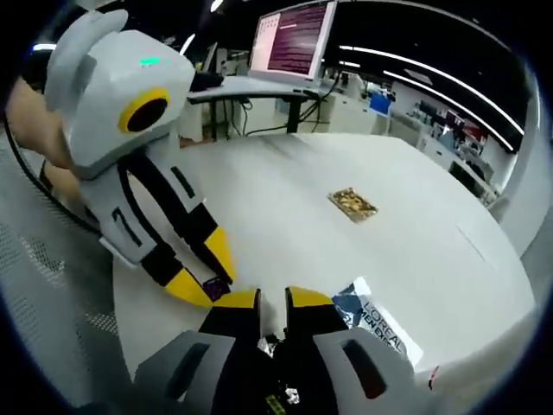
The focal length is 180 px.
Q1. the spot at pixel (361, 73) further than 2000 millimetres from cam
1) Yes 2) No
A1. 1

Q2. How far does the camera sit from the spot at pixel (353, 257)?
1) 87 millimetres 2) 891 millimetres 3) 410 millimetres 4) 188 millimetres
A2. 4

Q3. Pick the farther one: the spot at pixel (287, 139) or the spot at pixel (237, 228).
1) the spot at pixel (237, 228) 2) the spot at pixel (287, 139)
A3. 2

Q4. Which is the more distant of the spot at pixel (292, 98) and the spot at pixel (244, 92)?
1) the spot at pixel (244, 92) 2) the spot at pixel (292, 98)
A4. 2

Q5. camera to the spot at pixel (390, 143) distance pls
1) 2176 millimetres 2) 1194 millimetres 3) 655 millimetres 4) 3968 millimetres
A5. 3

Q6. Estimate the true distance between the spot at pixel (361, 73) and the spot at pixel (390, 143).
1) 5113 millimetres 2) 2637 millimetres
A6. 1

